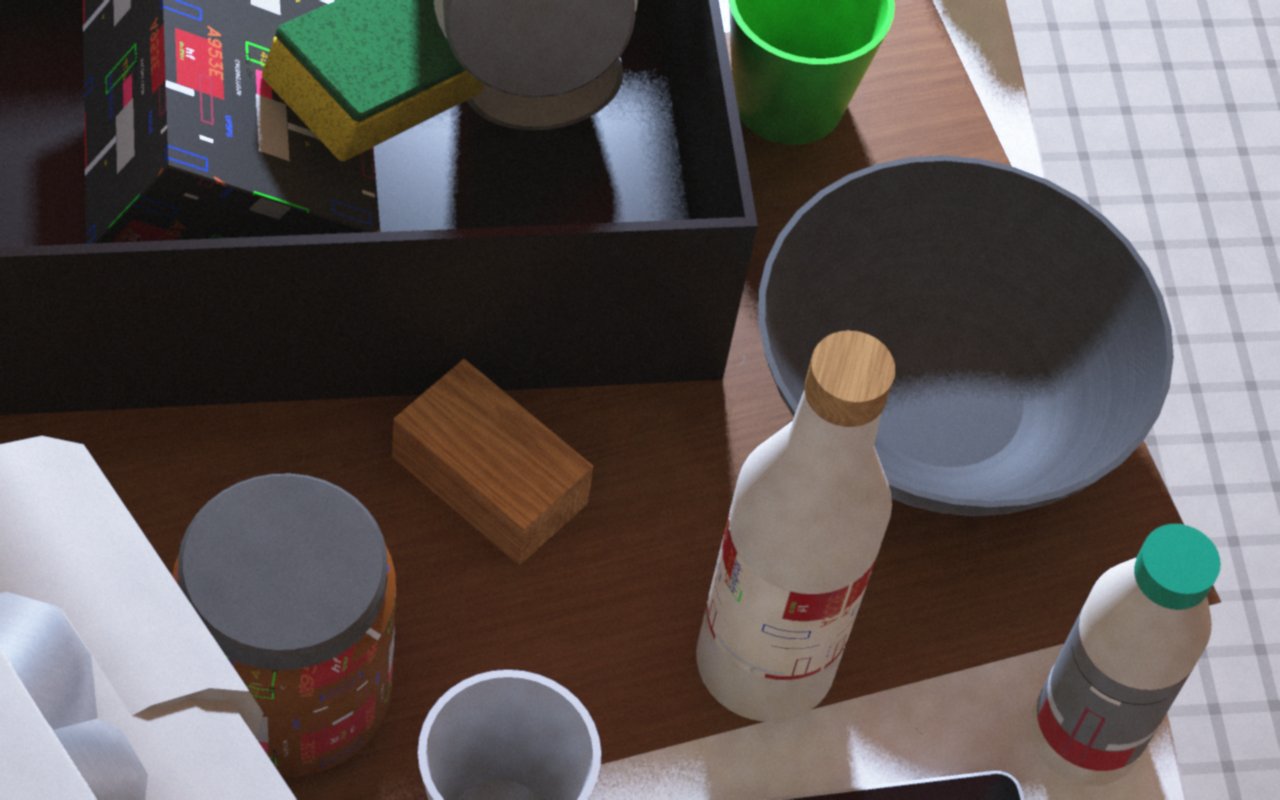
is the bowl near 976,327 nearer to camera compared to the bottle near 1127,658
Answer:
no
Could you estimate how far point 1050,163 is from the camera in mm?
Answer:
2101 millimeters
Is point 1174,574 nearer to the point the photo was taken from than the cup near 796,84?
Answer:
yes
